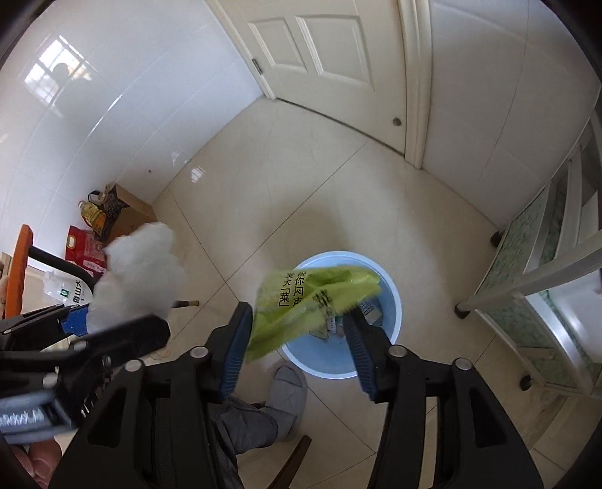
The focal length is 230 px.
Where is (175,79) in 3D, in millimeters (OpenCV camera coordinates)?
(-593, -839, 806)

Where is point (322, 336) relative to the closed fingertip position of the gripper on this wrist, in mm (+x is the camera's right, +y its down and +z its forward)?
(75, 216, 496)

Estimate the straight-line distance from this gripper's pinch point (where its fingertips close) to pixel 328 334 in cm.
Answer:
55.0

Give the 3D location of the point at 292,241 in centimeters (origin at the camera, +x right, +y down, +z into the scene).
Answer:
(-1.0, -2.3, 81.4)

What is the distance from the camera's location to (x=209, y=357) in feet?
0.245

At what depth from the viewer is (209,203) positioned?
3.315ft

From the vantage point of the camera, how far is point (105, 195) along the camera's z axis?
2.872 ft

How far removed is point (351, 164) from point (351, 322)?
845 mm

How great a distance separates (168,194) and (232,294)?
75.7 cm

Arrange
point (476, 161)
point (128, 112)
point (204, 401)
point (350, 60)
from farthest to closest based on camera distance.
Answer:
point (128, 112), point (350, 60), point (476, 161), point (204, 401)

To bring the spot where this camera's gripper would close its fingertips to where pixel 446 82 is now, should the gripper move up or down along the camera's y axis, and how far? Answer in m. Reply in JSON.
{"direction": "up", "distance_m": 0.432}

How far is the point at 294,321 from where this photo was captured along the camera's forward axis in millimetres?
100

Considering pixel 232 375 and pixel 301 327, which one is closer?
pixel 232 375

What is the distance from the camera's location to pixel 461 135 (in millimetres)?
457

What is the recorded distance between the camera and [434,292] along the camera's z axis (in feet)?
1.984

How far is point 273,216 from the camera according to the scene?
0.874 m

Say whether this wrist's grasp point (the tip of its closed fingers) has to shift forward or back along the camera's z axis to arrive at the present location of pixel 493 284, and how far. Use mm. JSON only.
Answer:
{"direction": "forward", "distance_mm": 272}

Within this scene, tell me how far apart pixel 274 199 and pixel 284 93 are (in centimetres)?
64.4

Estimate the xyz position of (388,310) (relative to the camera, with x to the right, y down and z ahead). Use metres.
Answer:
(0.219, 0.146, 0.504)

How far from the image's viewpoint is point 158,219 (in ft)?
3.637

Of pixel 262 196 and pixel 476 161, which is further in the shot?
pixel 262 196

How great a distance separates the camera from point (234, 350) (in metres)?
0.085

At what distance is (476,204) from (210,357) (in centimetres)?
85.5

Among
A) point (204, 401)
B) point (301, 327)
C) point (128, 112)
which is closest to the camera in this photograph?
point (204, 401)

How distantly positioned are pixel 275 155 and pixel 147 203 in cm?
83.9

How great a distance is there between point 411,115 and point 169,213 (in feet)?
3.863

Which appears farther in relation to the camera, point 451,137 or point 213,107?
point 213,107
